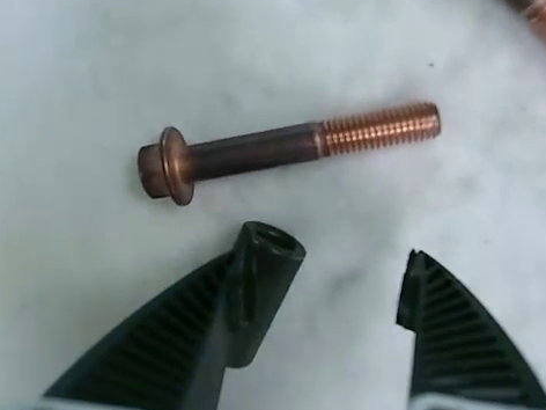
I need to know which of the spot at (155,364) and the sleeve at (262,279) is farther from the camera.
Probably the sleeve at (262,279).
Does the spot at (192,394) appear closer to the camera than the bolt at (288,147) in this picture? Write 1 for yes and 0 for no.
1
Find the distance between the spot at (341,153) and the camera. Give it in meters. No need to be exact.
I'd estimate 0.13 m.
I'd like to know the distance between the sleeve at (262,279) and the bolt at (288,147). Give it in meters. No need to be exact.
It's about 0.03 m.
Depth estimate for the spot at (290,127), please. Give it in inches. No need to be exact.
About 5 in.
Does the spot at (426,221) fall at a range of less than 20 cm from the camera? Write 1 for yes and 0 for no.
1
